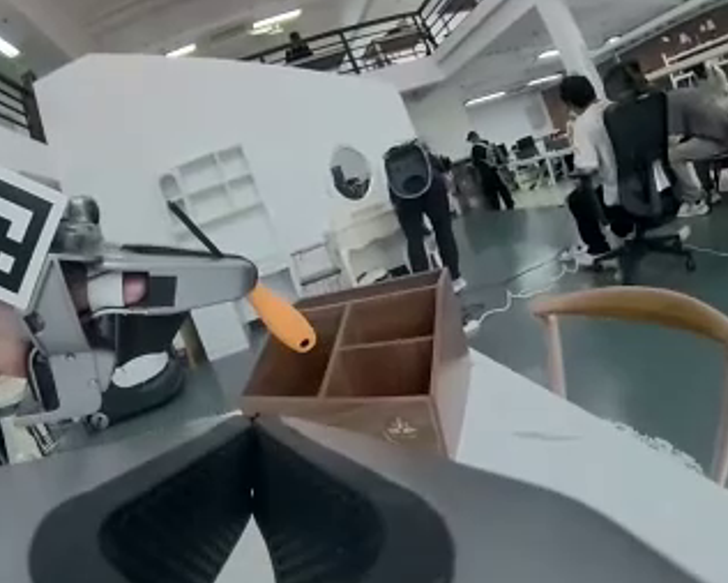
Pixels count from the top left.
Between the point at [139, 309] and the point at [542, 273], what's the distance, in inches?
114.6 in
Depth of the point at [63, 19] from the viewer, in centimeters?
316.6 cm
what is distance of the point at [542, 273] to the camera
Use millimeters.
2671 mm
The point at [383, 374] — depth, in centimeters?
32.2 cm
